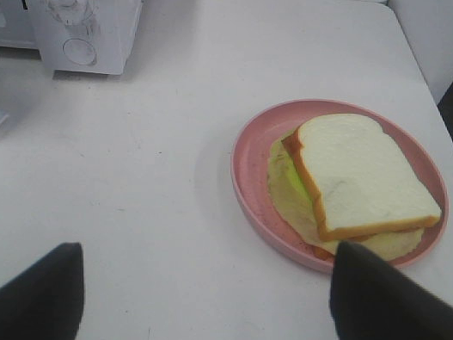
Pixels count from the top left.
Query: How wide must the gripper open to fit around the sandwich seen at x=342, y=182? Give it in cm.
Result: 13 centimetres
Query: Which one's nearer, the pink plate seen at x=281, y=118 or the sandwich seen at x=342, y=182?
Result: The sandwich
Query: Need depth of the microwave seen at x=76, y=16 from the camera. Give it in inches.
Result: 17 inches
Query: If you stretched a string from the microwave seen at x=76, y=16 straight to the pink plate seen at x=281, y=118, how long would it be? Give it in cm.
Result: 24 centimetres
